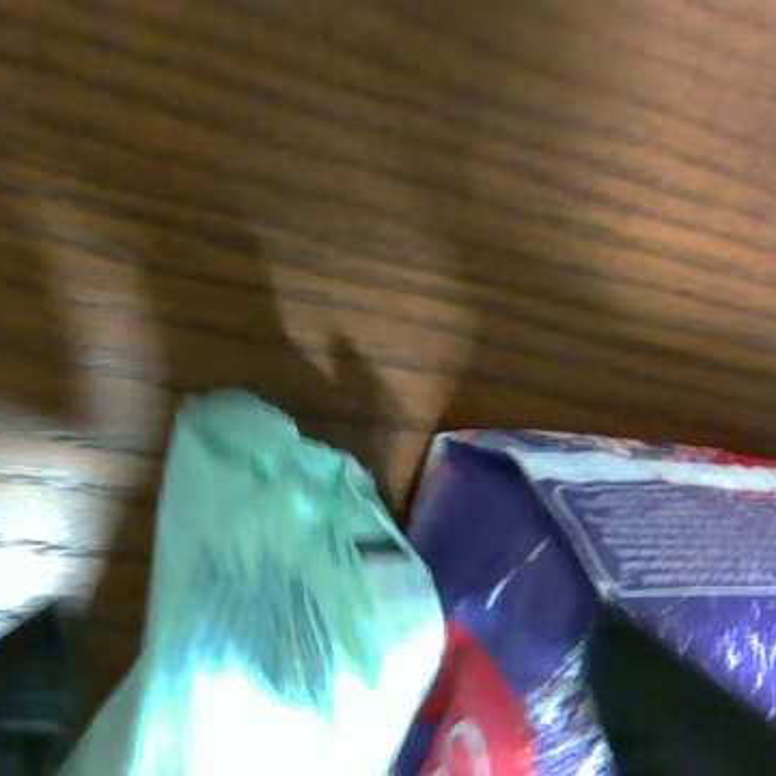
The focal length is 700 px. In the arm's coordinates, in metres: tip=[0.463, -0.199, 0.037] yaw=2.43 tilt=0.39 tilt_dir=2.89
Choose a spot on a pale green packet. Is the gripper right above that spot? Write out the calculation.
Pale green packet: at (281, 677)
Going straight down, the gripper lands at: (315, 636)
Offset right in the picture ≈ -0.007 m
Offset up in the picture ≈ -0.002 m
Picture right, in the arm's axes = (cos(yaw), sin(yaw)) = (cos(2.43), sin(2.43)) = (-0.757, 0.653)
Picture up, in the arm's axes = (-sin(yaw), cos(yaw)) = (-0.653, -0.757)
Move = offset right × picture right + offset up × picture up = -0.007 × (-0.757, 0.653) + (-0.002) × (-0.653, -0.757) = (0.007, -0.003) m
Goal = tip + move = (0.463, -0.199) + (0.007, -0.003) = (0.470, -0.202) m
Distance to move = √(0.007² + (-0.003)²) = 0.008 m
Lined up (within 0.02 m)? 0.008 < 0.02, so yes
